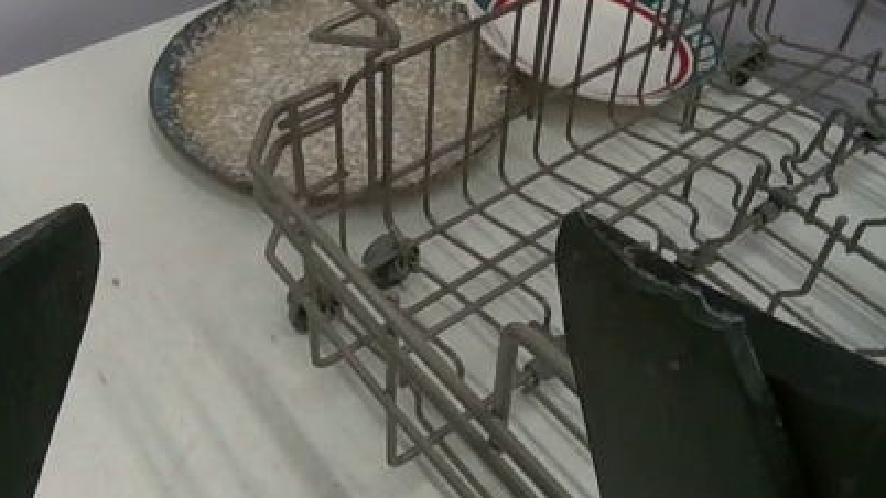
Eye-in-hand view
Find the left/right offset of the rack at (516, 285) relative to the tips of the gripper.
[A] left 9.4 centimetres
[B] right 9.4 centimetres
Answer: B
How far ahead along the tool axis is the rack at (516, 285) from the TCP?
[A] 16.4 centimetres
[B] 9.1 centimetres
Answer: A
